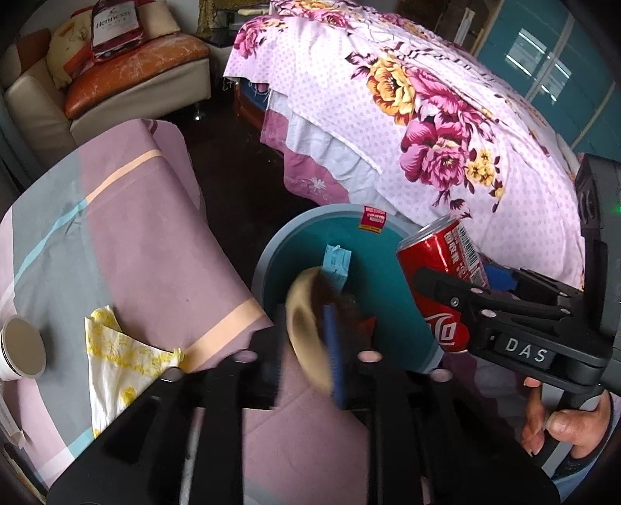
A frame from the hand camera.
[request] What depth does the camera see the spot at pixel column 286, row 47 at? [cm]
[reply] Depth: 34.4 centimeters.
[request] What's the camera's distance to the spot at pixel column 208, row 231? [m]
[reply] It's roughly 0.188 meters from the lens.
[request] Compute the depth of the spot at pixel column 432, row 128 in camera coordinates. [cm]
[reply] The depth is 25.4 centimeters.
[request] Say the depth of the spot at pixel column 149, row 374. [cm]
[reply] It's 12.1 centimeters away.
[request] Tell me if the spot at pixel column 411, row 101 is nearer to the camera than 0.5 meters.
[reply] yes
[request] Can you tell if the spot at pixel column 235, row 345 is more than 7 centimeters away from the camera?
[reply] yes
